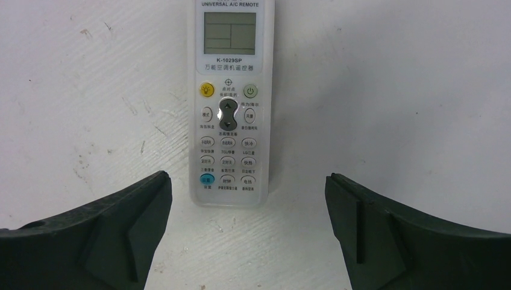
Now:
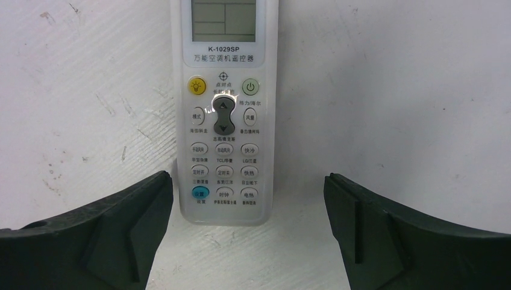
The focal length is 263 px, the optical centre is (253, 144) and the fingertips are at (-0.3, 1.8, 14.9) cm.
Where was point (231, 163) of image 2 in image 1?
[233, 154]
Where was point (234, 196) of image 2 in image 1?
[235, 183]
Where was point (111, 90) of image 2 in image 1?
[135, 93]
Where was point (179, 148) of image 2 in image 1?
[190, 142]
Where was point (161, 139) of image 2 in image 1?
[175, 135]
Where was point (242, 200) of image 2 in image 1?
[242, 186]
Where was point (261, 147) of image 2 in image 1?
[259, 141]
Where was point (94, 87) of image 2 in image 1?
[121, 91]
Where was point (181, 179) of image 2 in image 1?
[191, 167]
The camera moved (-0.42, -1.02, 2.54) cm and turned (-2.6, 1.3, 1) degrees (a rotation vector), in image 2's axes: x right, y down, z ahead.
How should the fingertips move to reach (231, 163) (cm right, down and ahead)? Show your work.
Match in image 1: (233, 154)
Lens distortion: small
Without the rotation = (233, 154) rotated by (2.6, -1.3, -1) degrees = (227, 142)
Disparity in y = 142 − 163 = -21 px
Pixels from centre = 142 − 144 = -2 px
Depth = (focal length × move down − pixels from centre × move ahead) ÷ disparity = (263 × (-1.02) − (-2) × 2.54) ÷ (-21) = (-268.26 − (-5.08)) ÷ (-21) = -263.18 ÷ (-21) = 12.5 cm
Right of the camera = (x − centre x) × depth ÷ focal length = (231 − 253) × 12.5 ÷ 263 = -1.0 cm
Down from the camera = (y − centre y) × depth ÷ focal length = (163 − 144) × 12.5 ÷ 263 = 0.9 cm
From the fingertips = (right, down, depth) − fingertips = (-1.0, 0.9, 12.5) − (-0.3, 1.8, 14.9) = (-0.7, -0.9, -2.4) cm
Between the fingers? no
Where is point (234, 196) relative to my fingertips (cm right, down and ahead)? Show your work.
Match in image 1: (235, 183)
Lens distortion: small
Without the rotation = (235, 183) rotated by (2.6, -1.3, -1) degrees = (230, 171)
Disparity in y = 171 − 196 = -25 px
Pixels from centre = 171 − 144 = 27 px
Depth = (focal length × move down − pixels from centre × move ahead) ÷ disparity = (263 × (-1.02) − 27 × 2.54) ÷ (-25) = (-268.26 − 68.58) ÷ (-25) = -336.84 ÷ (-25) = 13.5 cm
Right of the camera = (x − centre x) × depth ÷ focal length = (234 − 253) × 13.5 ÷ 263 = -1.0 cm
Down from the camera = (y − centre y) × depth ÷ focal length = (196 − 144) × 13.5 ÷ 263 = 2.7 cm
From the fingertips = (right, down, depth) − fingertips = (-1.0, 2.7, 13.5) − (-0.3, 1.8, 14.9) = (-0.7, 0.9, -1.4) cm
Between the fingers? yes
